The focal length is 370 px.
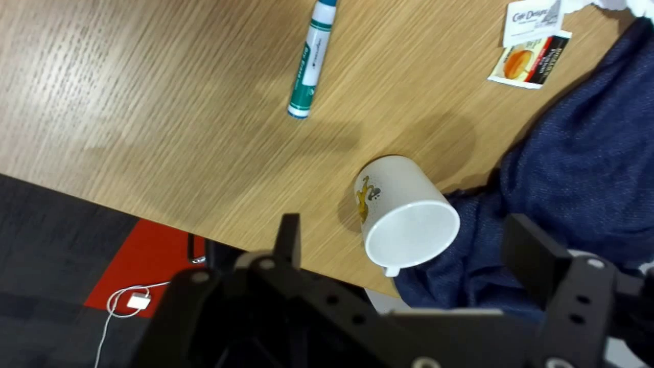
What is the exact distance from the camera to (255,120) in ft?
1.136

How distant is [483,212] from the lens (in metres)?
0.439

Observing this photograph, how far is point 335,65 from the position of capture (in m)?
0.328

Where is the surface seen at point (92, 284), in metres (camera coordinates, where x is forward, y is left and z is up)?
(1.479, 0.934, -0.391)

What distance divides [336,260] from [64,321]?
5.363 feet

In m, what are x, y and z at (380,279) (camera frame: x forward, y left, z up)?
(0.558, -0.076, -0.141)

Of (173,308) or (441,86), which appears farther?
(441,86)

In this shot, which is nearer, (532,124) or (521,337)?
(521,337)

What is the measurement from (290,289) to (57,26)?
286 mm

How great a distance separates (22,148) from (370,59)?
12.16 inches

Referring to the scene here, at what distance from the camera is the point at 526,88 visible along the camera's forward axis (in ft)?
1.260

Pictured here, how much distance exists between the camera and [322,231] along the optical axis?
463 mm

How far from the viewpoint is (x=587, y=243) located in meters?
0.452

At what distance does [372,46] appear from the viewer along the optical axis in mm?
322

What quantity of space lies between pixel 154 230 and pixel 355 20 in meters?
1.278

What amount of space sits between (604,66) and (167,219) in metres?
0.476

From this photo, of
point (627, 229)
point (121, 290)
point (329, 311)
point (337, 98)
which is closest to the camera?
point (329, 311)

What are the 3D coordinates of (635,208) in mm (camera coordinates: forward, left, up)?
(408, -333, -26)

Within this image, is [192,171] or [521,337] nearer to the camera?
[521,337]

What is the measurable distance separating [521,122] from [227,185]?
325mm

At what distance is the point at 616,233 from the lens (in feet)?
1.422

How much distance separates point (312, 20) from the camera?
0.290 m

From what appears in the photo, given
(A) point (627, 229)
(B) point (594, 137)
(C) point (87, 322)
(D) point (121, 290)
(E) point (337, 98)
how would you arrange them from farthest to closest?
(C) point (87, 322) > (D) point (121, 290) > (A) point (627, 229) > (B) point (594, 137) > (E) point (337, 98)
